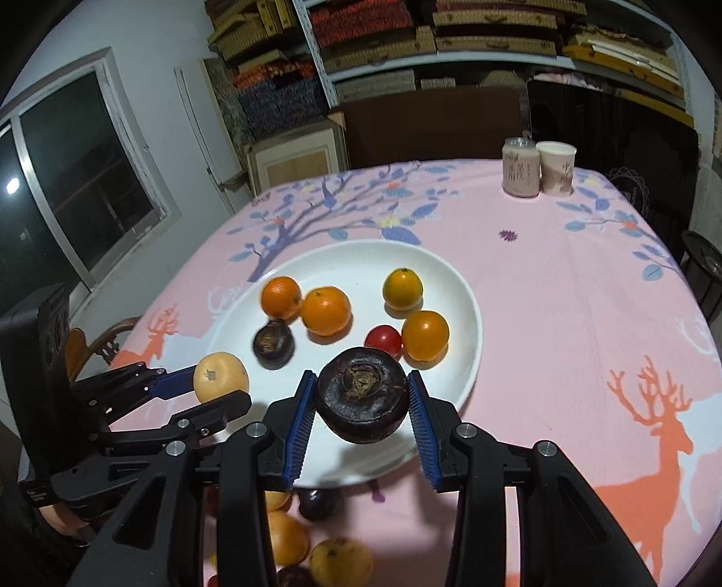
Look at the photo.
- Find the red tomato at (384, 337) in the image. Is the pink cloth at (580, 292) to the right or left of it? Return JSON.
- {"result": "right"}
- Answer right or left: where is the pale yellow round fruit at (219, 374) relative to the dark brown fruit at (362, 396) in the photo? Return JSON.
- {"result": "left"}
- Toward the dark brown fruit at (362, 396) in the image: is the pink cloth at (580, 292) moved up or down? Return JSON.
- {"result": "down"}
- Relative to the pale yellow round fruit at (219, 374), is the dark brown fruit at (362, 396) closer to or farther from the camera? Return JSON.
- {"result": "closer"}
